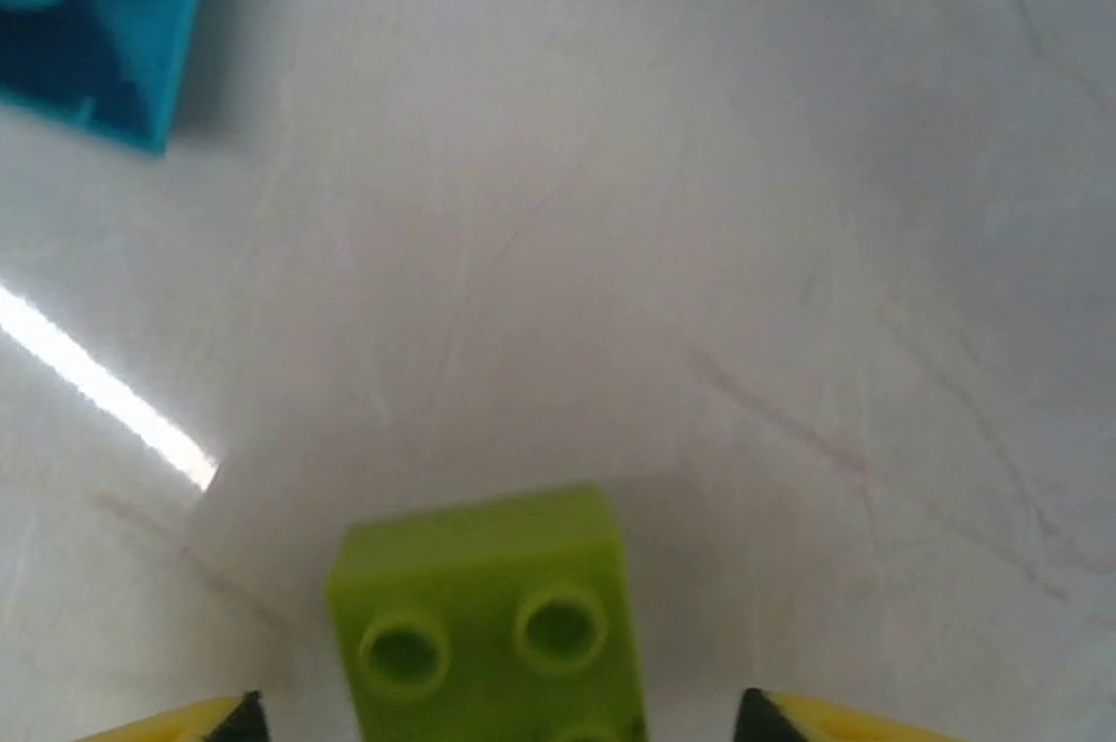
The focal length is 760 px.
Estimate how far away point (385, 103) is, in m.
0.085
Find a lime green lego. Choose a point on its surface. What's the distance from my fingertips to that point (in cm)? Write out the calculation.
Where the fingertips would meet: pixel (500, 735), depth ≈ 9.3 cm
Lime green lego: pixel (494, 652), depth ≈ 8.0 cm
Ahead = object depth − fingertip depth = 8.0 − 9.3 = -1.3 cm
Right of the fingertips ≈ -0.1 cm
Down from the fingertips ≈ -1.4 cm
Total distance = √(ahead² + right² + down²) = √((-1.3)² + (-0.1)² + (-1.4)²) = 1.9 cm
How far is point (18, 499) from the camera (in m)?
0.096
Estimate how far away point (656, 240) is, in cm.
8.8
